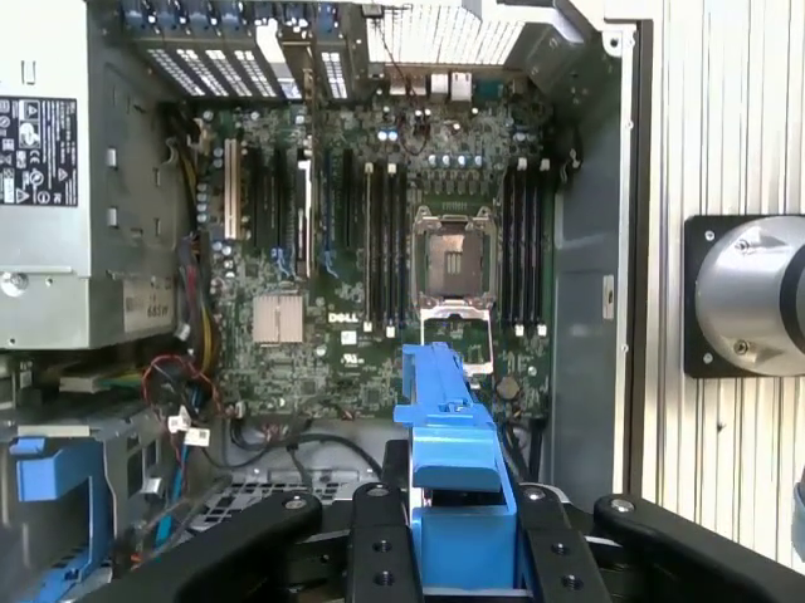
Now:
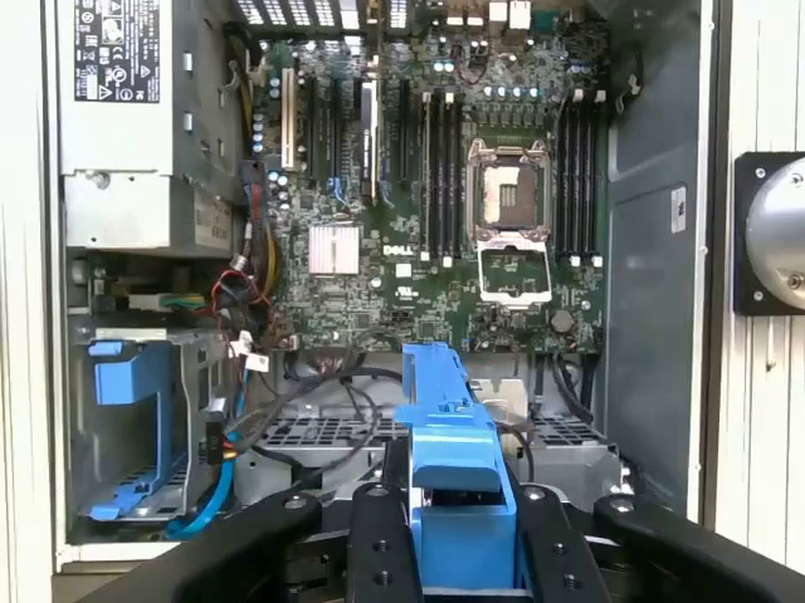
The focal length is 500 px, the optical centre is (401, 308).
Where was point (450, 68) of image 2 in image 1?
[394, 136]
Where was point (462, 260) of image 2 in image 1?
[406, 328]
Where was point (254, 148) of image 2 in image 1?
[198, 219]
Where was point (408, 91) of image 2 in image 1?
[351, 160]
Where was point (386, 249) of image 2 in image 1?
[331, 316]
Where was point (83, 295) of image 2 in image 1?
[7, 389]
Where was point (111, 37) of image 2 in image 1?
[28, 140]
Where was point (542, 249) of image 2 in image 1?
[486, 318]
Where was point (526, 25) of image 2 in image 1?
[467, 97]
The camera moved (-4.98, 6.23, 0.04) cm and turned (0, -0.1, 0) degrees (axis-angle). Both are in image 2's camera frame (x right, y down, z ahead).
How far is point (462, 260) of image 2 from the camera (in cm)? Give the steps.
Match in image 1: (406, 328)
Lens distortion: small
Corrected for the turn = (406, 328) rotated by (0, 0.1, 0) degrees = (407, 328)
Shift in y = 328 - 260 = 68 px
Pixels from centre = 328 - 308 = 20 px
Depth = (focal length * move down - pixels from centre * move ahead) / shift = (500 * 6.23 - 20 * 0.04) / 68 = (3115 - 0.8) / 68 = 3114.2 / 68 = 45.8 cm
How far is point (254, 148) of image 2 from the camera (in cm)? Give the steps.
Match in image 1: (198, 219)
Lens distortion: small
Corrected for the turn = (198, 219) rotated by (0, 0.1, 0) degrees = (199, 219)
Shift in y = 219 - 148 = 71 px
Pixels from centre = 219 - 308 = -89 px
Depth = (focal length * move down - pixels from centre * move ahead) / shift = (500 * 6.23 - (-89) * 0.04) / 71 = (3115 - (-3.56)) / 71 = 3118.56 / 71 = 43.9 cm
